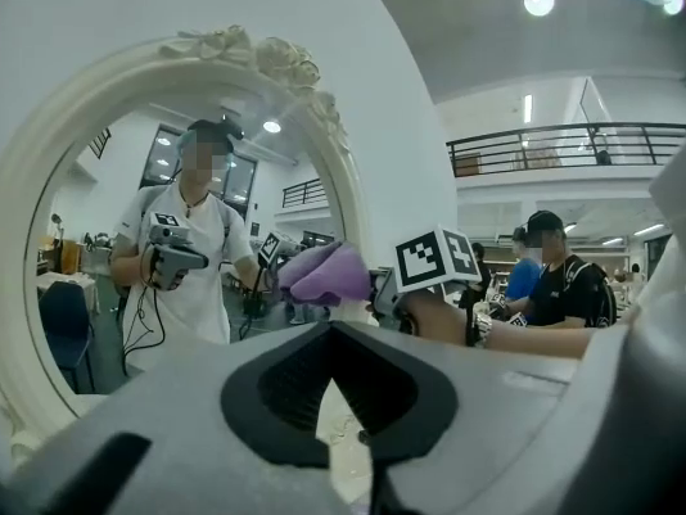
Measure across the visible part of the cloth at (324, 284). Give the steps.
True span: about 10.4 cm
Edge pixels: (317, 247), (329, 306)
Apparent span = sqrt((329 - 317)^2 + (306 - 247)^2) = 60 px
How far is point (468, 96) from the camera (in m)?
3.243
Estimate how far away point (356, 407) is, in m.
0.081
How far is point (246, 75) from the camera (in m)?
0.202
